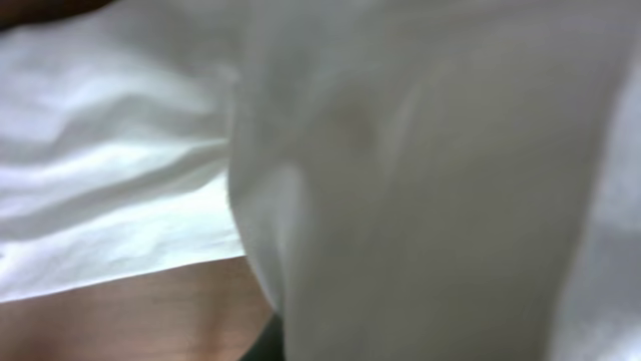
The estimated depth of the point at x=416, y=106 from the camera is 7.0 inches.
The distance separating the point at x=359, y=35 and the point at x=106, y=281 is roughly 9.9 inches.
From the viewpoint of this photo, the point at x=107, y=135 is 7.3 inches away.
